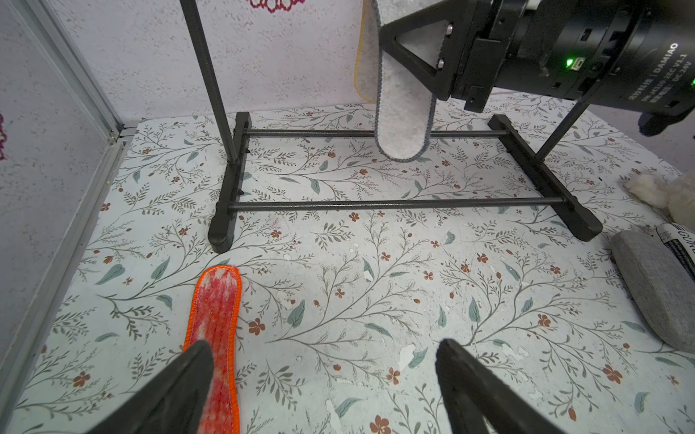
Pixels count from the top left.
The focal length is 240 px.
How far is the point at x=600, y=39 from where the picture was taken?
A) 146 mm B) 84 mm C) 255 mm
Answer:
A
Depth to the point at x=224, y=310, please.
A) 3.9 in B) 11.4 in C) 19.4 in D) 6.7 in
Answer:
B
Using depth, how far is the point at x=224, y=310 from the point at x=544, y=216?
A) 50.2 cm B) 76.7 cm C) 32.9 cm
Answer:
A
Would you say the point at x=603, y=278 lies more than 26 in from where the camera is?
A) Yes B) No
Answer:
B
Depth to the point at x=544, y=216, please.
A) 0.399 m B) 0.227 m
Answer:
A
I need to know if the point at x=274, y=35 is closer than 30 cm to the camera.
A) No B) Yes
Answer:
A
